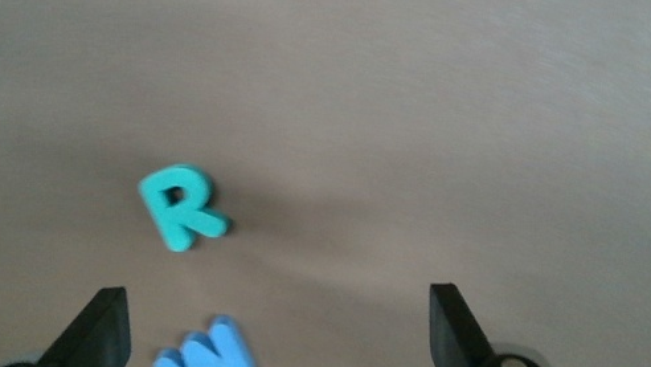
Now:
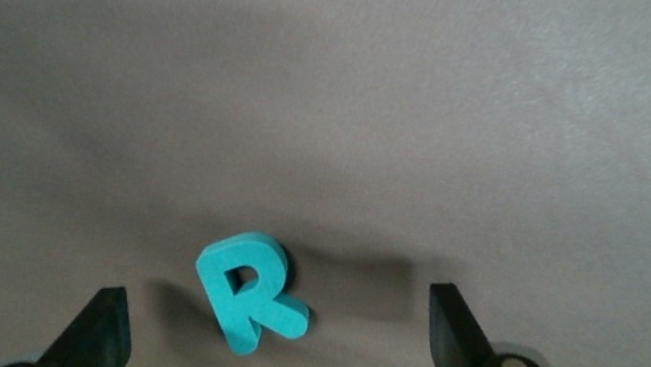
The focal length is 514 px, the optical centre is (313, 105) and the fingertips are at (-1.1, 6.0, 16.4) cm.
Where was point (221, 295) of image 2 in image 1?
[158, 207]
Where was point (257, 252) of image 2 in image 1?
[187, 177]
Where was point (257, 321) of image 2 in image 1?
[186, 225]
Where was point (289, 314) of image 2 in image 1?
[211, 221]
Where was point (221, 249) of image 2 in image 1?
[159, 175]
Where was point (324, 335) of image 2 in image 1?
[242, 237]
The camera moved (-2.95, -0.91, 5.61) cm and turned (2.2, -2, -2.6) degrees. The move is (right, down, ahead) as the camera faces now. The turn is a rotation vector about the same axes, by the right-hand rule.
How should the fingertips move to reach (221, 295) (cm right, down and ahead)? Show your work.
Match in image 1: (158, 207)
Lens distortion: small
Corrected for the turn = (158, 207) rotated by (-2.2, 2, 2.6) degrees = (171, 220)
Disparity in y = 220 - 295 = -75 px
Pixels from centre = 220 - 105 = 115 px
Depth = (focal length · move down - pixels from centre · move ahead) / disparity = (514 · (-0.91) - 115 · 5.61) / (-75) = (-467.74 - 645.15) / (-75) = -1112.89 / (-75) = 14.8 cm
Right of the camera = (x - centre x) · depth / focal length = (221 - 313) · 14.8 / 514 = -2.6 cm
Down from the camera = (y - centre y) · depth / focal length = (295 - 105) · 14.8 / 514 = 5.5 cm
From the fingertips = (right, down, depth) - fingertips = (-2.6, 5.5, 14.8) - (-1.1, 6.0, 16.4) = (-1.5, -0.5, -1.6) cm
If I closed now, would that point be between the fingertips? yes
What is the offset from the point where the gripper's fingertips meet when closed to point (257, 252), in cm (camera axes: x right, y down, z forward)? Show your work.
Match in image 1: (187, 177)
Lens distortion: small
Corrected for the turn = (187, 177) rotated by (-2.2, 2, 2.6) degrees = (202, 191)
Disparity in y = 191 - 252 = -61 px
Pixels from centre = 191 - 105 = 86 px
Depth = (focal length · move down - pixels from centre · move ahead) / disparity = (514 · (-0.91) - 86 · 5.61) / (-61) = (-467.74 - 482.46) / (-61) = -950.2 / (-61) = 15.6 cm
Right of the camera = (x - centre x) · depth / focal length = (257 - 313) · 15.6 / 514 = -1.7 cm
Down from the camera = (y - centre y) · depth / focal length = (252 - 105) · 15.6 / 514 = 4.5 cm
From the fingertips = (right, down, depth) - fingertips = (-1.7, 4.5, 15.6) - (-1.1, 6.0, 16.4) = (-0.6, -1.5, -0.8) cm
If I closed now, would that point be between the fingertips? maybe
